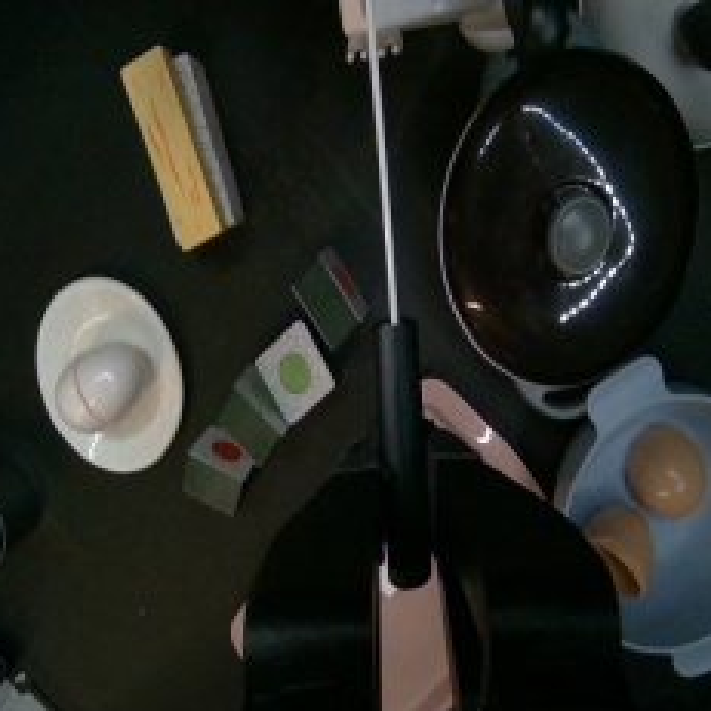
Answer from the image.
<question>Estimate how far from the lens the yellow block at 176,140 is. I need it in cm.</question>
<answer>It's about 25.7 cm away.</answer>
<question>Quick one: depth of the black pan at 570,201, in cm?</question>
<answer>Approximately 20.1 cm.</answer>
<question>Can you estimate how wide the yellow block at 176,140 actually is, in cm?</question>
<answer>4.1 cm wide.</answer>
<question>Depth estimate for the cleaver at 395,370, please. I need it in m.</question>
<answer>0.113 m, roughly.</answer>
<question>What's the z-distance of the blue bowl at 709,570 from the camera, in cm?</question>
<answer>Roughly 29.0 cm from the viewpoint.</answer>
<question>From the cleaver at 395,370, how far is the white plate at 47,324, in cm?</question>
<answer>I get 30.2 cm.</answer>
